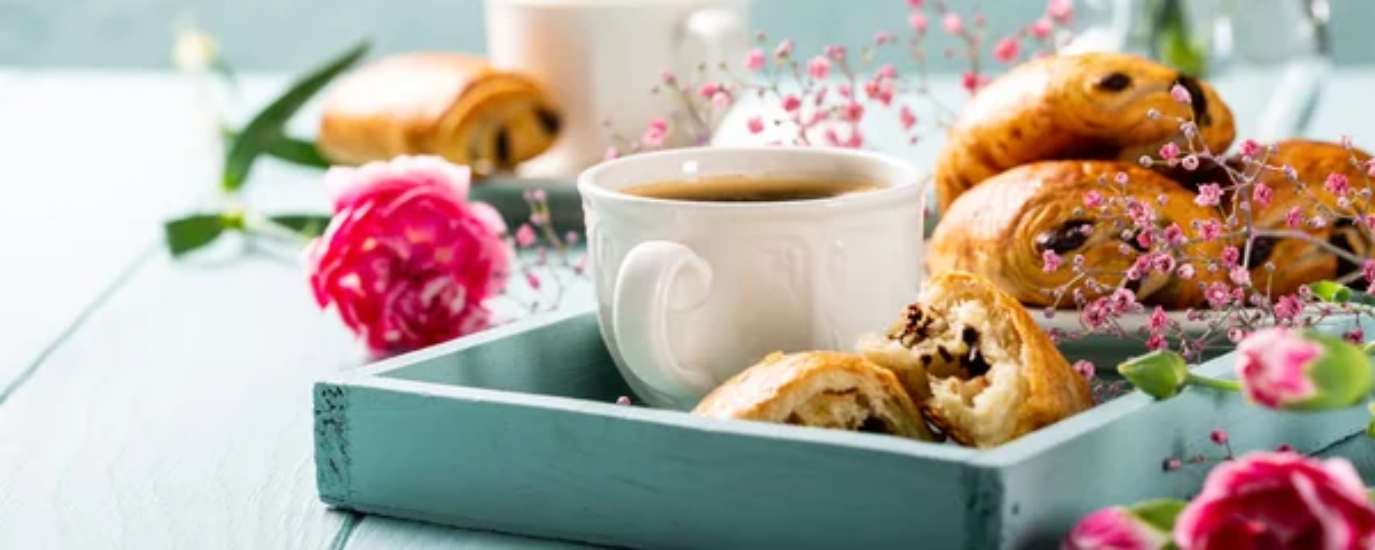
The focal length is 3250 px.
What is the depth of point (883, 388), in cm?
81.8
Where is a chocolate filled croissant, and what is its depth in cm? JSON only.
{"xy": [1073, 118], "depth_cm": 97.2}
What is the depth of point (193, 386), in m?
1.028
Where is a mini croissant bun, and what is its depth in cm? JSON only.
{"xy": [438, 113], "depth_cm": 127.1}
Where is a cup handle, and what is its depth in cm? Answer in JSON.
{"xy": [651, 310], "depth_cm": 86.4}
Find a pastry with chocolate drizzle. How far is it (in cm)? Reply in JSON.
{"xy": [1059, 228], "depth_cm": 93.9}
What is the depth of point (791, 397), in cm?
81.3
